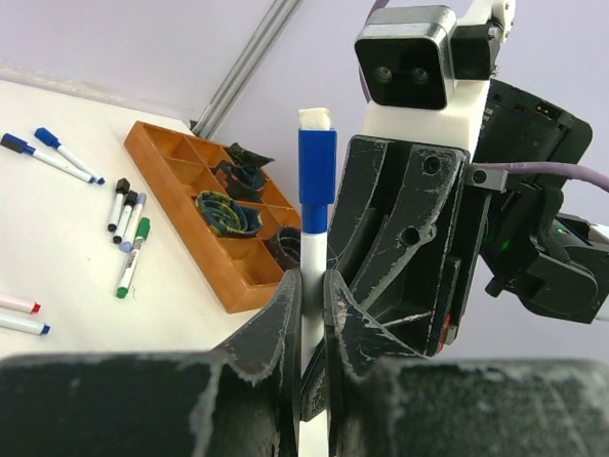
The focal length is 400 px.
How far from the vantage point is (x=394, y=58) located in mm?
175

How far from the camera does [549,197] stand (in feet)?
0.789

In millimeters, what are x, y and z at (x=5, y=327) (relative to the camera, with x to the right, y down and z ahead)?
(-241, 80, 329)

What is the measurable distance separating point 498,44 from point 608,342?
24.55 inches

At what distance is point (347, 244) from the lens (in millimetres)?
177

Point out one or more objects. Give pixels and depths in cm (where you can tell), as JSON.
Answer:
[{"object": "orange tray", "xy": [165, 147]}, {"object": "blue-capped pen", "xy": [313, 251], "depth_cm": 13.8}]

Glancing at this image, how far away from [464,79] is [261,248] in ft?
1.472

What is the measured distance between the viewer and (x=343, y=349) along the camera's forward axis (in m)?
0.078

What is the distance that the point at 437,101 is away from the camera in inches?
7.21

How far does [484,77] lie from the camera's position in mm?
173

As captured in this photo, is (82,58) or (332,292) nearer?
(332,292)

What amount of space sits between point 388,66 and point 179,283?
0.394m

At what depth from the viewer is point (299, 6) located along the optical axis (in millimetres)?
807

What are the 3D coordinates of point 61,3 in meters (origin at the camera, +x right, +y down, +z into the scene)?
(-0.336, -0.311, 0.559)

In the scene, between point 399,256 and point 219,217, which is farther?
point 219,217

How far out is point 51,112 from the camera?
0.591 meters

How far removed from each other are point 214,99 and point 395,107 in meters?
0.770

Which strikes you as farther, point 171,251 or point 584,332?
point 584,332
